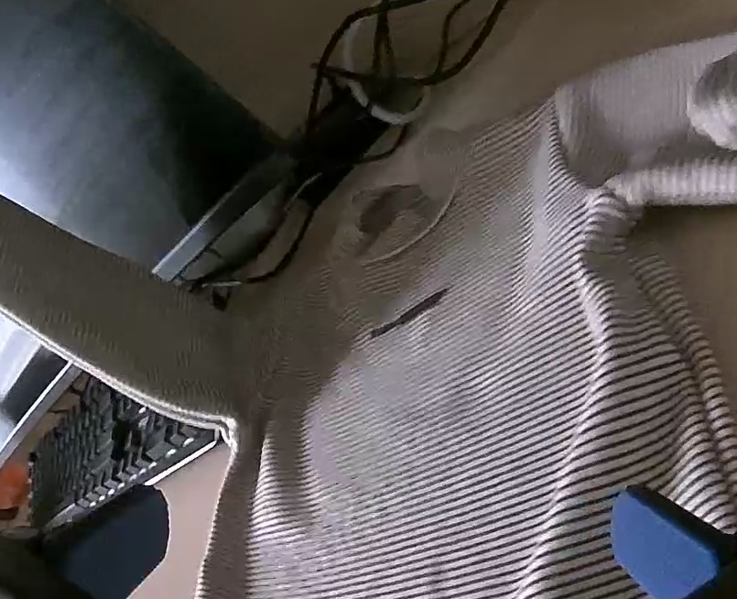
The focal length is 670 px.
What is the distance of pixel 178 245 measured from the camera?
0.484m

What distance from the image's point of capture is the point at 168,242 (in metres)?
0.483

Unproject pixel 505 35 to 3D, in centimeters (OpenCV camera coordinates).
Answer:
(10.1, -19.8, 48.3)

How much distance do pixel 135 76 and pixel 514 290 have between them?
258 millimetres

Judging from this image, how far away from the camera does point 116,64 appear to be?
385 millimetres

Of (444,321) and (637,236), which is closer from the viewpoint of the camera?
(637,236)

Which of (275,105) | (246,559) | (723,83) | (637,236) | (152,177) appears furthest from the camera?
(275,105)

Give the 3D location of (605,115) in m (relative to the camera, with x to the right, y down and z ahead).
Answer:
(0.117, -0.092, 0.321)

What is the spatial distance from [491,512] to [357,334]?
0.574 feet

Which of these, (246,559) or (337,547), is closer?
(337,547)

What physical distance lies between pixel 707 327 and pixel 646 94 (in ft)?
0.436

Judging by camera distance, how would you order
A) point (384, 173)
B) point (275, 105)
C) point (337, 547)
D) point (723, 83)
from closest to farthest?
point (723, 83), point (337, 547), point (384, 173), point (275, 105)

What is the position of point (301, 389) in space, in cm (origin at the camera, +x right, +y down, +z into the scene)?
(-4.1, 5.6, 42.4)

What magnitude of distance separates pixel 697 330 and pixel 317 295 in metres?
0.301

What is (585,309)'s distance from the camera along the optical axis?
0.817 ft

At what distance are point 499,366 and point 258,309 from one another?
31.5 centimetres

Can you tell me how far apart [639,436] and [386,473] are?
5.53 inches

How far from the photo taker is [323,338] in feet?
1.436

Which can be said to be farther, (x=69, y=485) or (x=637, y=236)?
(x=69, y=485)

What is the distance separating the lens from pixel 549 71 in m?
0.414

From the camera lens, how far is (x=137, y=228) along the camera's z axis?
480 mm

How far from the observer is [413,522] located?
0.950 feet

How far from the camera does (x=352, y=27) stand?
1.629ft
